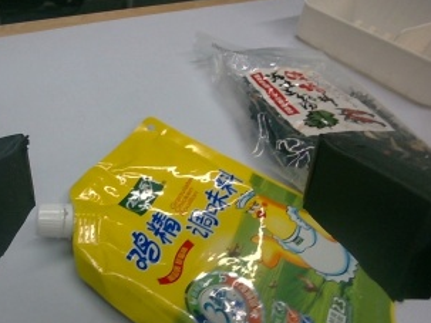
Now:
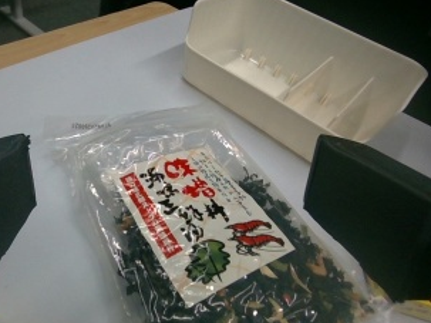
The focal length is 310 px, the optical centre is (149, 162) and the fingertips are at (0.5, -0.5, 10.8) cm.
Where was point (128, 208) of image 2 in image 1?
[257, 89]
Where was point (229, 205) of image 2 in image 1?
[338, 99]
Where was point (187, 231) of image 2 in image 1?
[303, 104]
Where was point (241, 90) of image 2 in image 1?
[351, 36]
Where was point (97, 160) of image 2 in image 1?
[233, 63]
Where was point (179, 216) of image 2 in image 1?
[297, 97]
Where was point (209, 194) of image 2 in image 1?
[321, 91]
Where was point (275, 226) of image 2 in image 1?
[377, 117]
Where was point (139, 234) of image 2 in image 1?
[266, 102]
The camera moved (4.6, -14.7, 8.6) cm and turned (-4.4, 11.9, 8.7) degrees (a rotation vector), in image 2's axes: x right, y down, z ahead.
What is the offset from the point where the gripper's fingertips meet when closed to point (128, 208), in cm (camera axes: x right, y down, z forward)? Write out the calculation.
Match in image 1: (257, 89)
Lens distortion: small
Corrected for the turn = (257, 89) rotated by (4.4, -11.9, -8.7) degrees = (177, 57)
Disparity in y = 57 - 208 = -151 px
Pixels from centre = 57 - 162 = -105 px
Depth = (focal length * move down - pixels from centre * move ahead) / disparity = (310 * (-14.7) - (-105) * 8.6) / (-151) = (-4557 - (-903)) / (-151) = -3654 / (-151) = 24.2 cm
Right of the camera = (x - centre x) * depth / focal length = (128 - 149) * 24.2 / 310 = -1.6 cm
Down from the camera = (y - centre y) * depth / focal length = (208 - 162) * 24.2 / 310 = 3.6 cm
From the fingertips = (right, down, depth) - fingertips = (-1.6, 3.6, 24.2) - (0.5, -0.5, 10.8) = (-2.1, 4.1, 13.4) cm
Between the fingers? no
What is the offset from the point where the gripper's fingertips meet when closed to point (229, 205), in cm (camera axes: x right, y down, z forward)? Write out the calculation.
Match in image 1: (338, 99)
Lens distortion: small
Corrected for the turn = (338, 99) rotated by (4.4, -11.9, -8.7) degrees = (250, 59)
Disparity in y = 59 - 205 = -146 px
Pixels from centre = 59 - 162 = -103 px
Depth = (focal length * move down - pixels from centre * move ahead) / disparity = (310 * (-14.7) - (-103) * 8.6) / (-146) = (-4557 - (-885.8)) / (-146) = -3671.2 / (-146) = 25.1 cm
Right of the camera = (x - centre x) * depth / focal length = (229 - 149) * 25.1 / 310 = 6.5 cm
Down from the camera = (y - centre y) * depth / focal length = (205 - 162) * 25.1 / 310 = 3.5 cm
From the fingertips = (right, down, depth) - fingertips = (6.5, 3.5, 25.1) - (0.5, -0.5, 10.8) = (6.0, 4.0, 14.3) cm
Between the fingers? no
